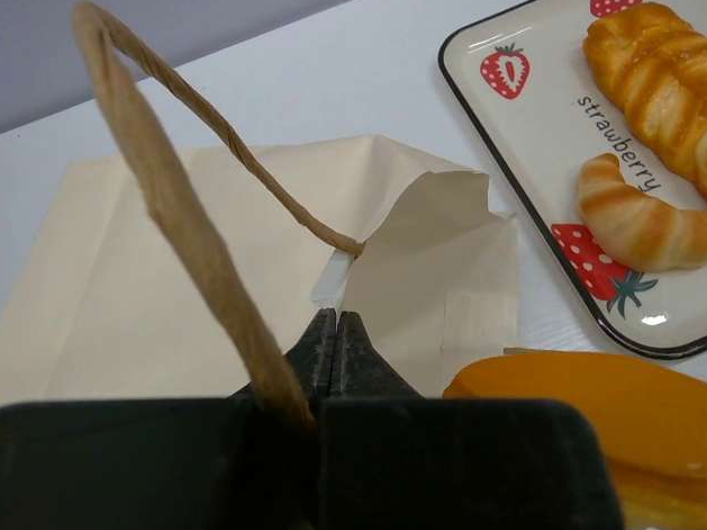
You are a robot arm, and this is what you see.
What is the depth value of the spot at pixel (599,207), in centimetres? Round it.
about 33 centimetres
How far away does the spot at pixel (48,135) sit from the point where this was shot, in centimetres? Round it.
about 51 centimetres
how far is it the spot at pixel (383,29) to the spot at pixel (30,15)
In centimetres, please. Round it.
about 36 centimetres
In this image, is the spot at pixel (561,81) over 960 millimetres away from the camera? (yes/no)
no
